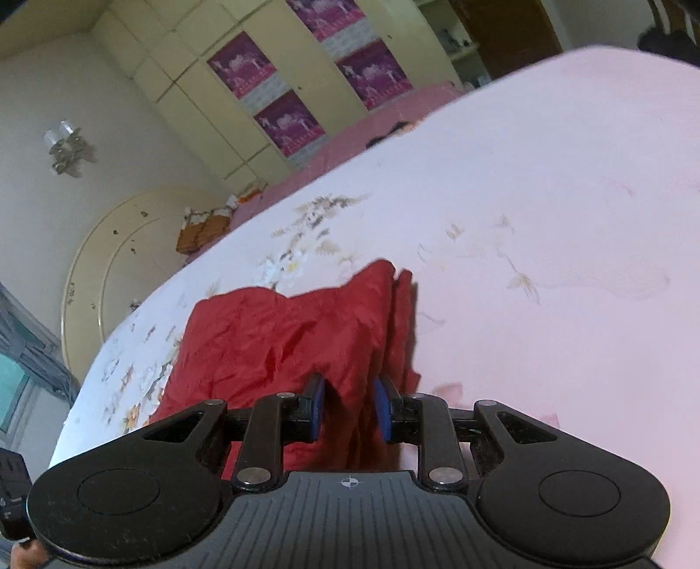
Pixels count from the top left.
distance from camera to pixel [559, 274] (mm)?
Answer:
The estimated depth of pixel [559, 274] from the camera is 193 mm.
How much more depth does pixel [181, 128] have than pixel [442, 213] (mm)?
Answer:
Measured from the camera, pixel [181, 128] sits behind pixel [442, 213] by 1913 mm.
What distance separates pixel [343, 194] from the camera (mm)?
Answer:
From the viewpoint of this photo, pixel [343, 194] is 493 mm away.
